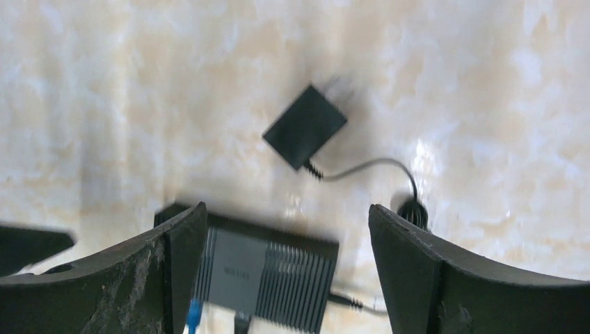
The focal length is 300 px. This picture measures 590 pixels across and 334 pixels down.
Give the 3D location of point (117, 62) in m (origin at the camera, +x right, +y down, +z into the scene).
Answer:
(-0.141, -0.085, 0.236)

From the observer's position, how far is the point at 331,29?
0.20m

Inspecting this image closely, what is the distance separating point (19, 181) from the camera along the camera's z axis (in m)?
0.27

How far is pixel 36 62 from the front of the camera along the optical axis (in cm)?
24.9

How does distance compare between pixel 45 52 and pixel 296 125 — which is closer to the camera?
pixel 296 125

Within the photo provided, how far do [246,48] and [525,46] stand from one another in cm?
18.3

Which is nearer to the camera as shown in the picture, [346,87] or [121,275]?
[121,275]

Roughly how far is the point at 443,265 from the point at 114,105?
261 millimetres

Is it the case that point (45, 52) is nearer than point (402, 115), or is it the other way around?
point (402, 115)

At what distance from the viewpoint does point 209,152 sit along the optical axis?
0.24 meters

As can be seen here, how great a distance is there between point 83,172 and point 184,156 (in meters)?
0.10

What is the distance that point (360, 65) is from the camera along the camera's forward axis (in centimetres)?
20.6

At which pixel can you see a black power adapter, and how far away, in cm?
[305,126], 19.7 cm

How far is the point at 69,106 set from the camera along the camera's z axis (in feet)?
0.82

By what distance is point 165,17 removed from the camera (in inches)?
8.77

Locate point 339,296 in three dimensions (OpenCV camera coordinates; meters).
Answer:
(0.033, 0.097, 0.227)

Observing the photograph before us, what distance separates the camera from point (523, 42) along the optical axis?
0.19 m

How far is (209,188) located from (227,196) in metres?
0.02
